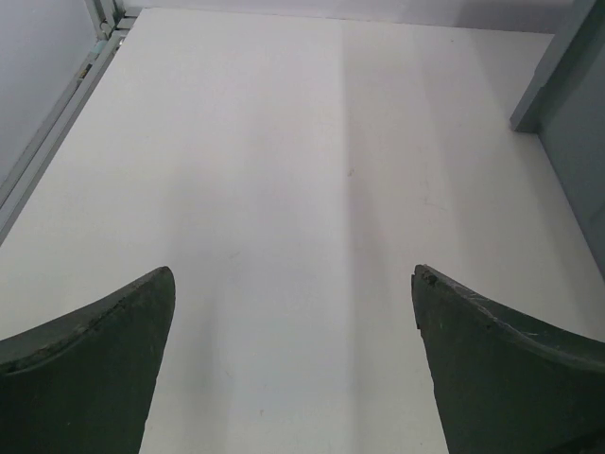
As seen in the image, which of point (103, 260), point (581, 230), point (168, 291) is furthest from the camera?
point (581, 230)

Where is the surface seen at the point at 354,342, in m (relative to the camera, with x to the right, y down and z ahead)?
(0.031, 0.069, 0.243)

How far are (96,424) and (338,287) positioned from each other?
0.620 ft

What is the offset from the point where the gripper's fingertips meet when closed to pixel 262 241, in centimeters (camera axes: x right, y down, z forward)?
(-2.4, -0.8, 13.4)

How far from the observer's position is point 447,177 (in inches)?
12.94

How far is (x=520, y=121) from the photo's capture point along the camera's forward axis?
35.8 centimetres

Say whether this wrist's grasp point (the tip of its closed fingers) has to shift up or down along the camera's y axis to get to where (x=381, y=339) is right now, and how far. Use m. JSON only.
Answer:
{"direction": "down", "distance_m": 0.049}

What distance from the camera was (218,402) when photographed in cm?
21.8

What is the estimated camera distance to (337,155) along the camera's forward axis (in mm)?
338

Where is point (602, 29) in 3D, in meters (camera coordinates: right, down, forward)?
(0.207, -0.136, 0.281)

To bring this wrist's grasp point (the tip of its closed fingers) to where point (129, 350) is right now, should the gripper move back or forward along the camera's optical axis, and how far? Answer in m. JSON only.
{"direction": "back", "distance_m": 0.043}

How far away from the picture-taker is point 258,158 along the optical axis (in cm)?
33.1

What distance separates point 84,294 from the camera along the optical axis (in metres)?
0.252

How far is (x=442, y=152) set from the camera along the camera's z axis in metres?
0.346

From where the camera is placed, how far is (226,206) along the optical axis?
0.300 m

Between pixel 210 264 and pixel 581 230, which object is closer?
pixel 210 264

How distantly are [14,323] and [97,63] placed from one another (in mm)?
309

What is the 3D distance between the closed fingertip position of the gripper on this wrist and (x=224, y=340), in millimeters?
111

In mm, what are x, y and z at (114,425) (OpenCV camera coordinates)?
(-46, 48, 98)

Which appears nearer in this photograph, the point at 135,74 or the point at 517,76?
the point at 135,74

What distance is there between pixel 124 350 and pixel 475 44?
19.07 inches

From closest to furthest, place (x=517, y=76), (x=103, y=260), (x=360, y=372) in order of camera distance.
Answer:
(x=360, y=372) < (x=103, y=260) < (x=517, y=76)

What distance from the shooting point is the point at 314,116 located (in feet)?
1.202

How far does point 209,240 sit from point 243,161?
0.264 ft

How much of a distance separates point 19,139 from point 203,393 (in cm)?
31.0

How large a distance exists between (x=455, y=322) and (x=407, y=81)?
1.132ft

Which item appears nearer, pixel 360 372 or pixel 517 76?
pixel 360 372
